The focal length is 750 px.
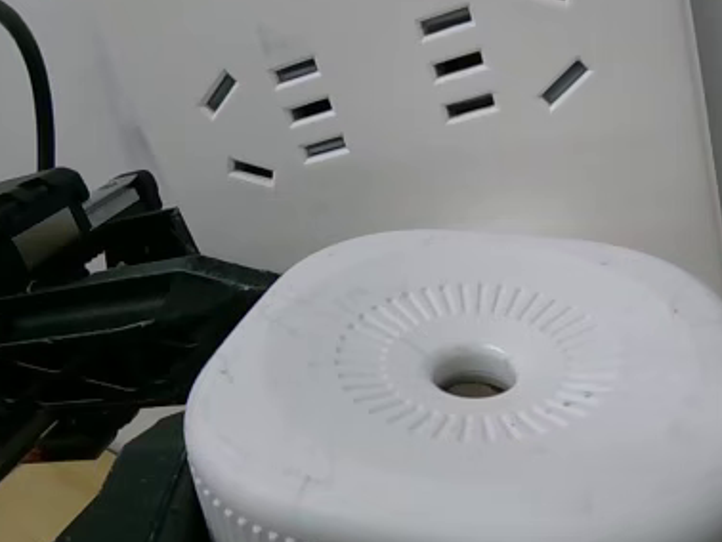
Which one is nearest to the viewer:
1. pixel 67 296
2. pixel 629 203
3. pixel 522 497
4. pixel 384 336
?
pixel 522 497

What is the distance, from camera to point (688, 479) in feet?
0.198

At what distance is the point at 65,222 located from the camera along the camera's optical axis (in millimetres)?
167

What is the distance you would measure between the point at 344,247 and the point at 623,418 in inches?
1.86

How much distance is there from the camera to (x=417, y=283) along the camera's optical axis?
0.093 metres

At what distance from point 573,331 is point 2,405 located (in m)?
0.122

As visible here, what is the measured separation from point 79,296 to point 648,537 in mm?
116

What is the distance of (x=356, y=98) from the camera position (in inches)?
4.56

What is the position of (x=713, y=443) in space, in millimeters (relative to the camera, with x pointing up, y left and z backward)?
(-15, -31, -64)

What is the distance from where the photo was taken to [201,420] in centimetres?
7.2

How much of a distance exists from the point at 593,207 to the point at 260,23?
0.057 meters

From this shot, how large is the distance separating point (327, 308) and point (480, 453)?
30 mm

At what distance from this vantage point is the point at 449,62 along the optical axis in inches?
4.37

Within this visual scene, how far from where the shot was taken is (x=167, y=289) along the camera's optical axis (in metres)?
0.134

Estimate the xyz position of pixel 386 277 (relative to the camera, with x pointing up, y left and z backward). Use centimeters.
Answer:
(-0.1, -0.3, -9.4)

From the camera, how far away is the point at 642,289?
0.087m

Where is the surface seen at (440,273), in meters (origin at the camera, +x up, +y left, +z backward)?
(0.000, -0.010, -0.094)

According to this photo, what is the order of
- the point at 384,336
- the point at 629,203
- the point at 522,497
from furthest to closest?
the point at 629,203, the point at 384,336, the point at 522,497

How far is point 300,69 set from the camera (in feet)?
0.390

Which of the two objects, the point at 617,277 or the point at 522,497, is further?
the point at 617,277

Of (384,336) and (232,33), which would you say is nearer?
(384,336)
